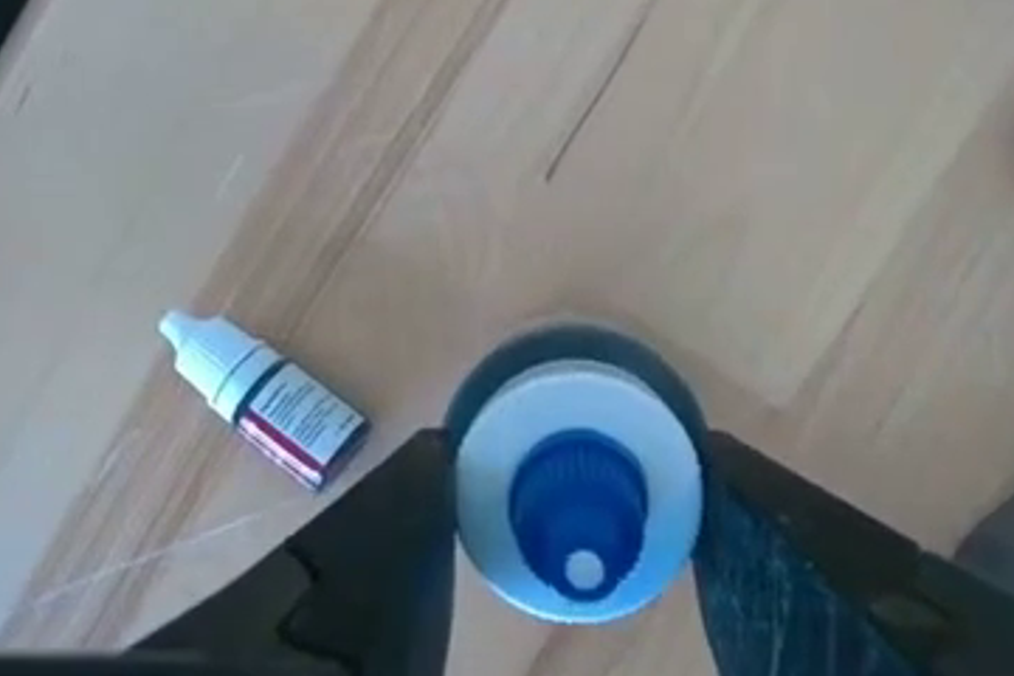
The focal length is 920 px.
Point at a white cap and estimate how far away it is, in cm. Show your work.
Pixel: (223, 364)
Edge pixels: (186, 381), (230, 323)
Apparent span = √((230 - 186)² + (381 - 323)²) = 73 px
Physical span ≈ 1.5 cm
Depth = focal length × physical span / apparent span = 920 × 1.5 / 73 = 18.9 cm
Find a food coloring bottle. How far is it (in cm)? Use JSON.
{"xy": [573, 508], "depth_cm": 9.0}
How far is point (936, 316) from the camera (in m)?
0.18
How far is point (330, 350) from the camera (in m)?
0.20
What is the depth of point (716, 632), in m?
0.09
